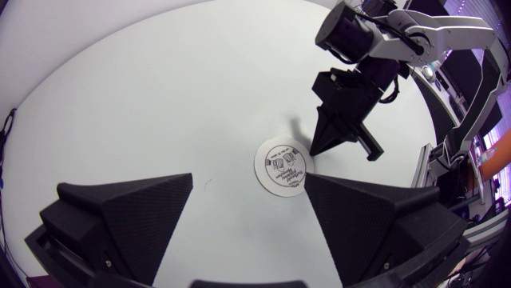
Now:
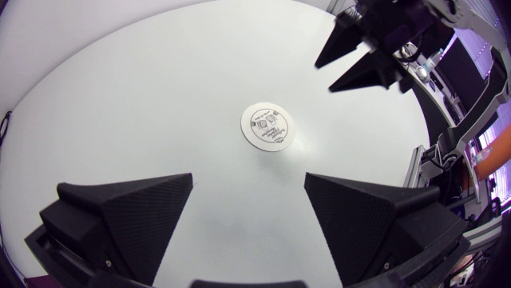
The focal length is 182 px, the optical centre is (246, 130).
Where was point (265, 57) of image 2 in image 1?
[270, 57]
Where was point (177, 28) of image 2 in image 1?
[181, 28]
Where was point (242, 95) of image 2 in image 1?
[247, 95]
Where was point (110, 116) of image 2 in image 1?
[113, 115]
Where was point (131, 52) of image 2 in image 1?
[135, 51]
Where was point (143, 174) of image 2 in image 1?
[147, 174]
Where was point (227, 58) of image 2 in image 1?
[232, 58]
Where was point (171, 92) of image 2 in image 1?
[176, 91]
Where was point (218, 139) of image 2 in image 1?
[224, 139]
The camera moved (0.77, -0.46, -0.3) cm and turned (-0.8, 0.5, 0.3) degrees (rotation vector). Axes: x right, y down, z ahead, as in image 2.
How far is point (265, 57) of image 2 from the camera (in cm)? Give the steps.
Match in image 1: (270, 57)
Lens distortion: small
Corrected for the turn = (270, 57) rotated by (0.8, -0.5, -0.3) degrees = (268, 54)
Disparity in x = 268 − 265 = 3 px, too small to triangulate
Estimated depth ≈ 42.5 cm
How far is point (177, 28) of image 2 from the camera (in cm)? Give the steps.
Match in image 1: (181, 28)
Lens distortion: too large to triangulate
Estimated depth ≈ 44.1 cm
